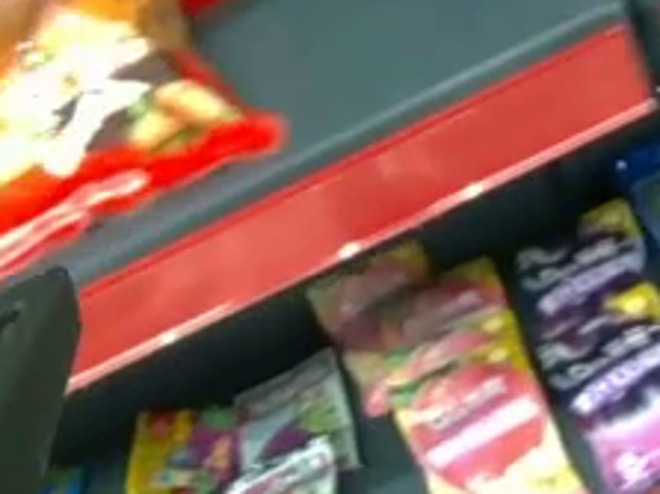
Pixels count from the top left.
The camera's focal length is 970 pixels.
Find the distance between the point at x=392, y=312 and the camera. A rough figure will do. Approx. 87 centimetres.
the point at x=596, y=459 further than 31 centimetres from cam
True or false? True.
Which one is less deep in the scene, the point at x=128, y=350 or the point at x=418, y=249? The point at x=128, y=350.
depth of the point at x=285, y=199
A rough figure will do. Approx. 42 centimetres.
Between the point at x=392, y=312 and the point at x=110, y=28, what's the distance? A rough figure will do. Approx. 48 centimetres.
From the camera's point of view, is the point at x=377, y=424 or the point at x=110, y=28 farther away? The point at x=377, y=424.
